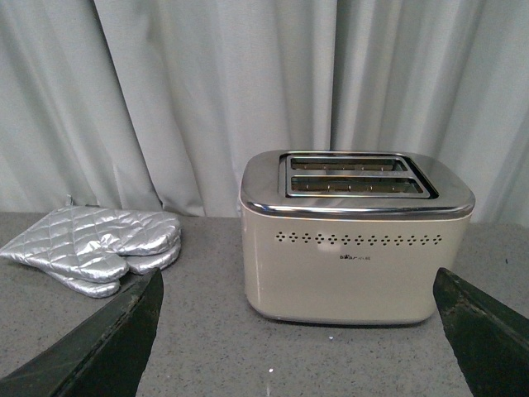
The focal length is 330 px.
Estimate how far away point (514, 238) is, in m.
0.563
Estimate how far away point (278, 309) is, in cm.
39.7
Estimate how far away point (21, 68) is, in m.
0.510
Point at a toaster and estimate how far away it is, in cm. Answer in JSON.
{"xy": [350, 233], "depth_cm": 32.7}
